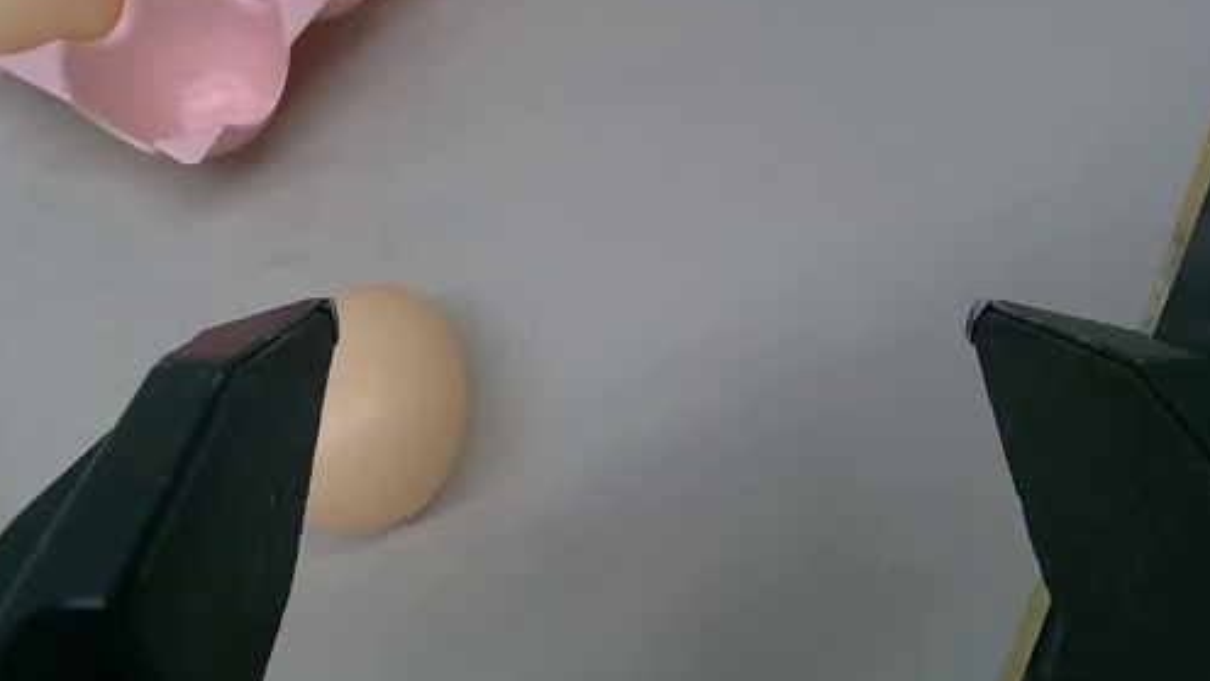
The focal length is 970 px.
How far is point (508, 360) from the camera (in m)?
0.208
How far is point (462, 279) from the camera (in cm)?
21.7
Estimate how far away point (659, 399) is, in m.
0.204
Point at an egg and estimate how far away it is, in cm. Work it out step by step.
Pixel: (398, 391)
Edge pixels: (376, 531), (412, 294)
Span in the image = √((412 - 376)² + (531 - 294)²) = 240 px
Actual span ≈ 4.5 cm
Depth = focal length · actual span / span in the image = 970 · 4.5 / 240 = 18.2 cm
